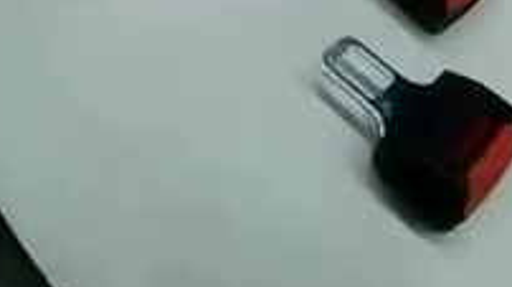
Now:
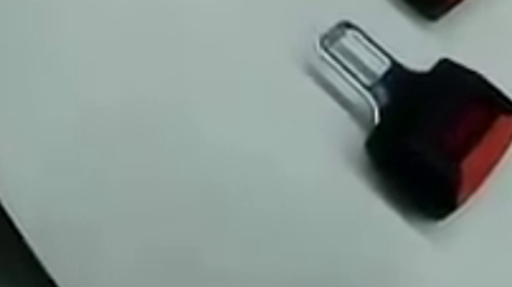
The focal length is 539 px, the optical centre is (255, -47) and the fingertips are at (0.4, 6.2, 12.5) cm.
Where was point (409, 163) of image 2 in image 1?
[416, 174]
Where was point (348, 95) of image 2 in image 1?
[352, 109]
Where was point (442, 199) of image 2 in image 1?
[450, 210]
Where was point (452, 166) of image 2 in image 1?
[459, 176]
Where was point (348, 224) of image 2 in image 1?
[354, 238]
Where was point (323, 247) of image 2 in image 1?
[332, 260]
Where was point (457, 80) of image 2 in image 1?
[461, 91]
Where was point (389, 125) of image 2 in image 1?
[394, 138]
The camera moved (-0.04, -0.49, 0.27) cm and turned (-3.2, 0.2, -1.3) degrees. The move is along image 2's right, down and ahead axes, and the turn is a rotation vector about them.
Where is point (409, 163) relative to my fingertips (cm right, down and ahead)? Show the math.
Match in image 1: (416, 174)
Lens distortion: too large to triangulate
Depth ≈ 18.7 cm
Right of the camera ≈ 5.8 cm
Down from the camera ≈ 7.9 cm
From the fingertips = (right, down, depth) - fingertips = (5.8, 7.9, 18.7) - (0.4, 6.2, 12.5) = (5.4, 1.7, 6.2) cm
Is that point where the fingertips would close? no
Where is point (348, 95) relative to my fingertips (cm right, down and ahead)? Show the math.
Match in image 1: (352, 109)
Lens distortion: too large to triangulate
Depth ≈ 22.4 cm
Right of the camera ≈ 4.0 cm
Down from the camera ≈ 6.1 cm
From the fingertips = (right, down, depth) - fingertips = (4.0, 6.1, 22.4) - (0.4, 6.2, 12.5) = (3.6, -0.1, 9.9) cm
Is that point where the fingertips would close? no
